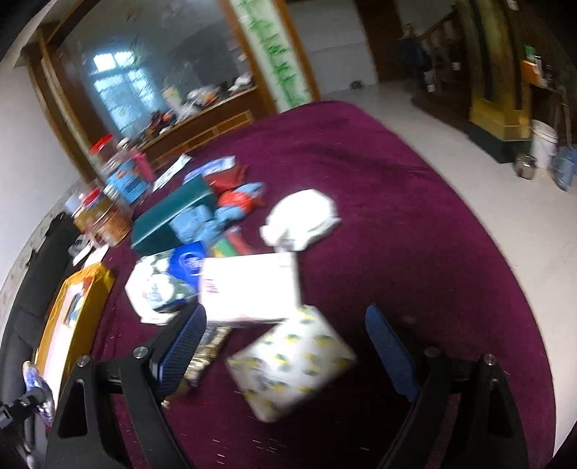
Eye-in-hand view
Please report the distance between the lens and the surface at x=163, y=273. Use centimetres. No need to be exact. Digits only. 19
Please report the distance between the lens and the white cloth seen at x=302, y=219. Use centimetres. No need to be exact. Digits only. 21
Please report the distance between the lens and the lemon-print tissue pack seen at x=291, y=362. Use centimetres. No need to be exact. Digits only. 13
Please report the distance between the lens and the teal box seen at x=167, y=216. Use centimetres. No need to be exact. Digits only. 28
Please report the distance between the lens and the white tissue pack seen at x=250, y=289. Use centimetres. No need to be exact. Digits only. 17
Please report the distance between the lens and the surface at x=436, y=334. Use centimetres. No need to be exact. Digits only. 12
